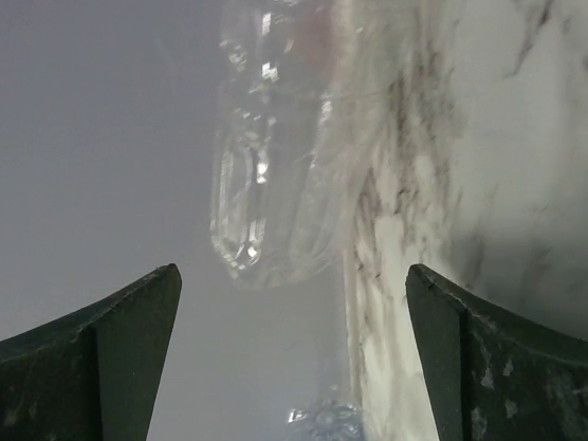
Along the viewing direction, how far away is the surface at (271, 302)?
26.4 centimeters
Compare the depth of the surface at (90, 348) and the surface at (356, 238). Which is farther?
the surface at (356, 238)
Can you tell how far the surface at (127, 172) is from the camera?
20.8 centimeters
